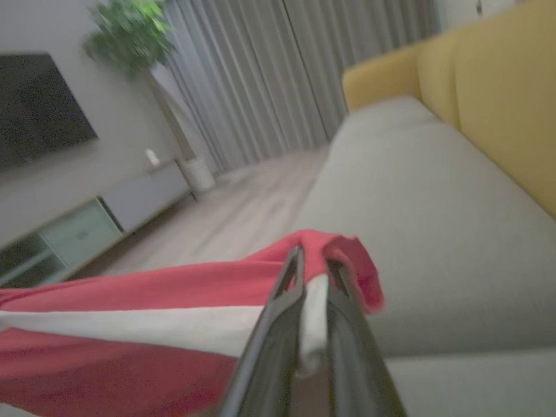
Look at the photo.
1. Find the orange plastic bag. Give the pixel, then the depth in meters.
can't see any orange plastic bag
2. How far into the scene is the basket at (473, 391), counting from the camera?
not visible
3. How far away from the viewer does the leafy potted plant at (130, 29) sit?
2.87 metres
